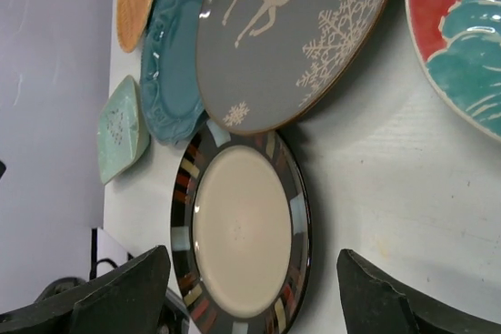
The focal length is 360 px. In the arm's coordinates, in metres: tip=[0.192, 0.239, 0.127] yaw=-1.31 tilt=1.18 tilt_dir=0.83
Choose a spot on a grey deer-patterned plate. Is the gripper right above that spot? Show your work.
Grey deer-patterned plate: pixel (272, 51)
Spot straight below the gripper: (399, 247)
Error right in the image ≈ -0.099 m
Error up in the image ≈ 0.150 m
Image right, in the arm's axes = (cos(yaw), sin(yaw)) = (cos(-1.31), sin(-1.31)) = (0.258, -0.966)
Image up, in the arm's axes = (-sin(yaw), cos(yaw)) = (0.966, 0.258)
Move = error right × image right + error up × image up = -0.099 × (0.258, -0.966) + 0.150 × (0.966, 0.258) = (0.119, 0.134) m
New position = tip + move = (0.192, 0.239) + (0.119, 0.134) = (0.311, 0.373) m
Length of the move = √(0.119² + 0.134²) = 0.179 m
Lined up (within 0.02 m)? 0.179 ≥ 0.02, so no
